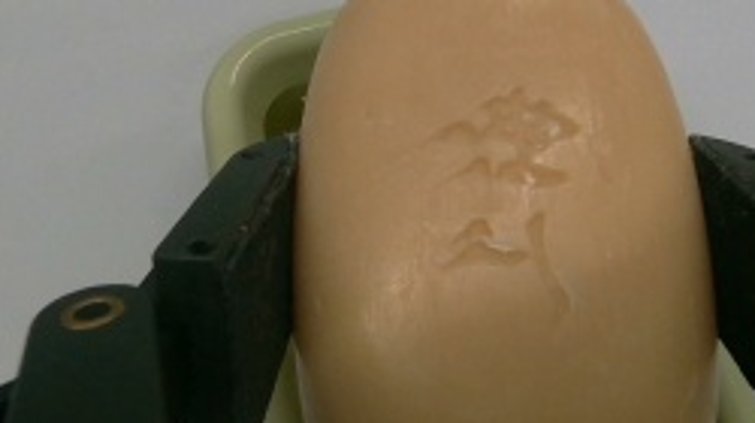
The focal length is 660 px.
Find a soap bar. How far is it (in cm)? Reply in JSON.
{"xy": [508, 385], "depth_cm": 7.1}
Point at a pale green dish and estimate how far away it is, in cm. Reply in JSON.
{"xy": [258, 77], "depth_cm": 14.3}
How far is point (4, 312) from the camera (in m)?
0.152
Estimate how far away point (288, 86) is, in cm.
15.0
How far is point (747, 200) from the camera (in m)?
0.080
